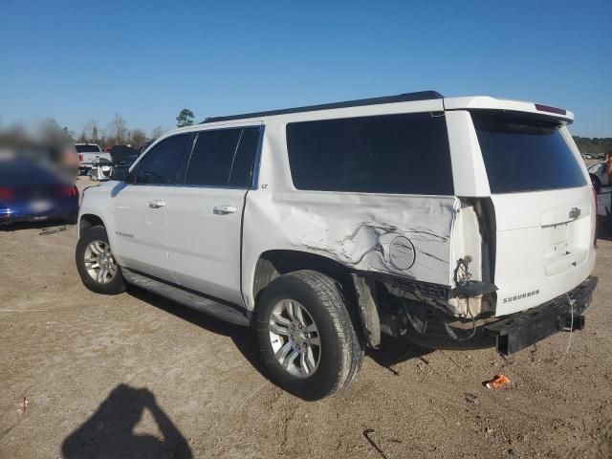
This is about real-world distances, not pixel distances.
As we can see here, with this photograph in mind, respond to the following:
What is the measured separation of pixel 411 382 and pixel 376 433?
76cm

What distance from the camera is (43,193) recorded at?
9.64 m

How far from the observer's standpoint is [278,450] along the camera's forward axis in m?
2.85

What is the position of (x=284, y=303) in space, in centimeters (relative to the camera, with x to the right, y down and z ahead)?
(-15, 53, 342)

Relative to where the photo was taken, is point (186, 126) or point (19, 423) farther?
point (186, 126)

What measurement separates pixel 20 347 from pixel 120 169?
2.07m

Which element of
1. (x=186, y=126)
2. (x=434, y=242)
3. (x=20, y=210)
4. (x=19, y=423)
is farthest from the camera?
(x=20, y=210)

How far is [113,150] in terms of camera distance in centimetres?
2884

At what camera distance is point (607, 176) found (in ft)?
38.8

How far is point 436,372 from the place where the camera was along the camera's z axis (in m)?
3.83

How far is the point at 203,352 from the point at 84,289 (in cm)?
264

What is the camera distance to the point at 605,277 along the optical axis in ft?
21.4

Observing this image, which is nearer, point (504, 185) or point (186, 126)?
point (504, 185)

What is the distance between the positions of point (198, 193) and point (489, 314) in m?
2.56

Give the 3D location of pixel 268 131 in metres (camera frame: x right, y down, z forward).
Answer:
(-0.30, -0.77, 3.73)

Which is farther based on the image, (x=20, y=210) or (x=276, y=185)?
(x=20, y=210)

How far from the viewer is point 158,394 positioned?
3453 millimetres

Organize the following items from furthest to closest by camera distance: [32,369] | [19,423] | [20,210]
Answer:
1. [20,210]
2. [32,369]
3. [19,423]

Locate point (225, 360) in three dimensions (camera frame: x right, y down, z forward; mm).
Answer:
(-681, 1101, 4027)

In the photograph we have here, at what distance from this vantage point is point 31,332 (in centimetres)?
458

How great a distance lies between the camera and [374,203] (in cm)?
292

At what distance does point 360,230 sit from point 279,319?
0.99 m

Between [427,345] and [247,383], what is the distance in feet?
4.75
